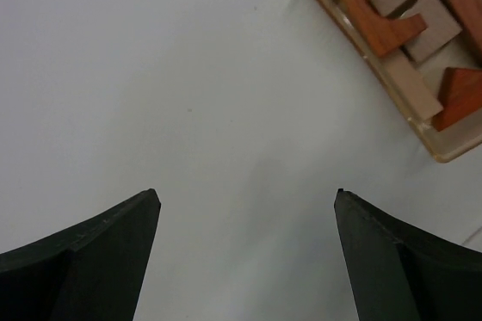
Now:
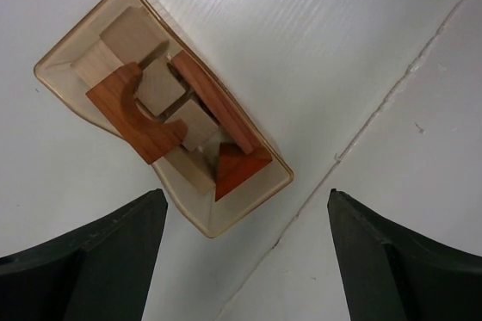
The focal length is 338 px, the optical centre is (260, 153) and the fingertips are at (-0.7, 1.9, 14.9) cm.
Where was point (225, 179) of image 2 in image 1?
[458, 101]
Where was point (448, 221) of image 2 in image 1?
out of view
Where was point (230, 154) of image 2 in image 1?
[469, 69]
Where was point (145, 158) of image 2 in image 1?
[375, 50]
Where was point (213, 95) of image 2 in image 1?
out of view
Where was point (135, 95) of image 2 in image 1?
out of view
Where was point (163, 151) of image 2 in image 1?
[400, 41]
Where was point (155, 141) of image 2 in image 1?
[394, 27]
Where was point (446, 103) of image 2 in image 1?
out of view
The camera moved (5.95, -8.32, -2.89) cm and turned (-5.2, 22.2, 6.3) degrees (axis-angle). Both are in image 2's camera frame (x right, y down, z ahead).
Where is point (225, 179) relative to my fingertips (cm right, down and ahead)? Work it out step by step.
Match in image 1: (458, 101)
Lens distortion: small
Without the rotation = (458, 101) rotated by (5.2, -22.2, -6.3) degrees = (303, 65)
Disparity in y = 65 - 179 = -114 px
Pixels from centre = 65 - 153 = -88 px
Depth = (focal length * move down - pixels from centre * move ahead) / disparity = (338 * (-8.32) - (-88) * (-2.89)) / (-114) = (-2812.16 - 254.32) / (-114) = -3066.48 / (-114) = 26.9 cm
Right of the camera = (x - centre x) * depth / focal length = (225 - 260) * 26.9 / 338 = -2.8 cm
Down from the camera = (y - centre y) * depth / focal length = (179 - 153) * 26.9 / 338 = 2.1 cm
From the fingertips = (right, down, depth) - fingertips = (-2.8, 2.1, 26.9) - (-0.7, 1.9, 14.9) = (-2.1, 0.2, 12.0) cm
Between the fingers? no
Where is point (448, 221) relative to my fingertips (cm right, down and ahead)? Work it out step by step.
Match in image 1: out of view, so can't triangulate
Estimated depth ≈ 33.1 cm
Right of the camera = (x - centre x) * depth / focal length = (448 - 260) * 33.1 / 338 = 18.4 cm
Down from the camera = (y - centre y) * depth / focal length = (221 - 153) * 33.1 / 338 = 6.7 cm
From the fingertips = (right, down, depth) - fingertips = (18.4, 6.7, 33.1) - (-0.7, 1.9, 14.9) = (19.1, 4.8, 18.2) cm
Between the fingers? no
